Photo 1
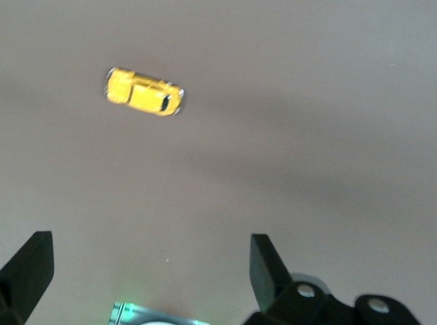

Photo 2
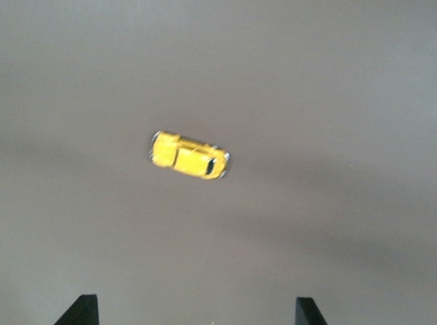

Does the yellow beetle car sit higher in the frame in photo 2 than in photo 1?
no
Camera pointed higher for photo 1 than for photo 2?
no
